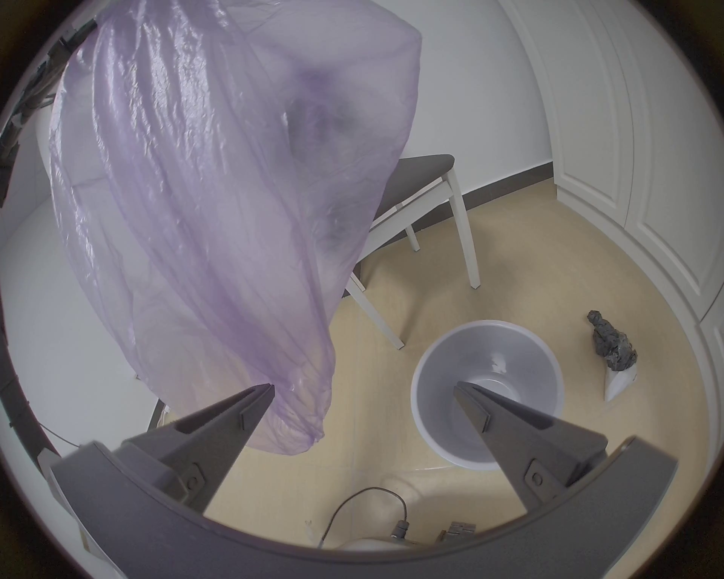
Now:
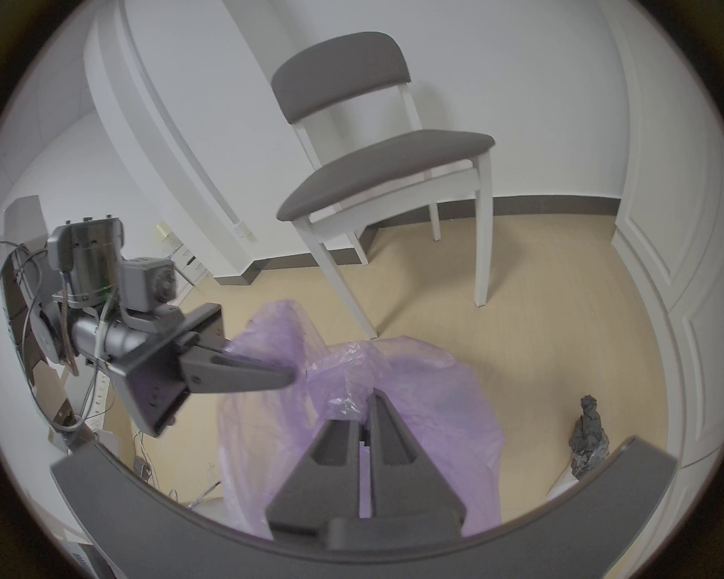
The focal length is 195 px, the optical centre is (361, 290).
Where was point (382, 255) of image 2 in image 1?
[375, 278]
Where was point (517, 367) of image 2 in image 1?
[528, 319]
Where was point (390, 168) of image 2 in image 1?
[393, 196]
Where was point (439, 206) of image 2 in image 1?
[409, 222]
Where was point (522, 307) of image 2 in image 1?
[510, 274]
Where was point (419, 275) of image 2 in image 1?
[416, 283]
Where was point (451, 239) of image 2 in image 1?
[429, 245]
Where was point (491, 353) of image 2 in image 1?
[503, 317]
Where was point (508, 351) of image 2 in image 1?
[515, 311]
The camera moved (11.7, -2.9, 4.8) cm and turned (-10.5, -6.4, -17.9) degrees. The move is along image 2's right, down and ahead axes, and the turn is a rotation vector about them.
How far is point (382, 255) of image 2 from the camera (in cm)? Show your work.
Match in image 1: (375, 278)
Lens distortion: small
Without the rotation = (375, 278) rotated by (10.5, 6.4, 17.9) degrees = (406, 250)
Shift in x = 406 − 382 = 24 px
Pixels from centre = 406 − 361 = 45 px
Depth = (focal length × move right − pixels from centre × move ahead) / shift = (195 × 11.7 − 45 × 4.8) / 24 = (2281.5 − 216) / 24 = 2065.5 / 24 = 86.1 cm
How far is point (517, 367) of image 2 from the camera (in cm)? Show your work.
Match in image 1: (528, 319)
Lens distortion: too large to triangulate
Depth by eye ≈ 36.4 cm
